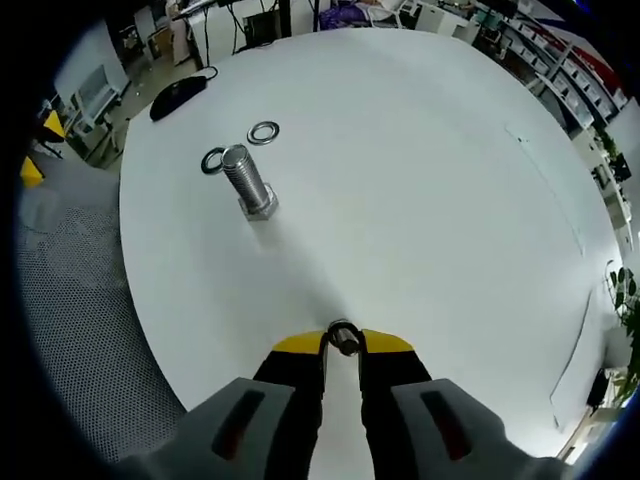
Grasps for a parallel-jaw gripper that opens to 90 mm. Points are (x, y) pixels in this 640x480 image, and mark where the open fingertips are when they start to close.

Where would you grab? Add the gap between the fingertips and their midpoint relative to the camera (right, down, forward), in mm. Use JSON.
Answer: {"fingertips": [[235, 207], [261, 158]], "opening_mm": 42, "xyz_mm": [-60, -41, 136]}

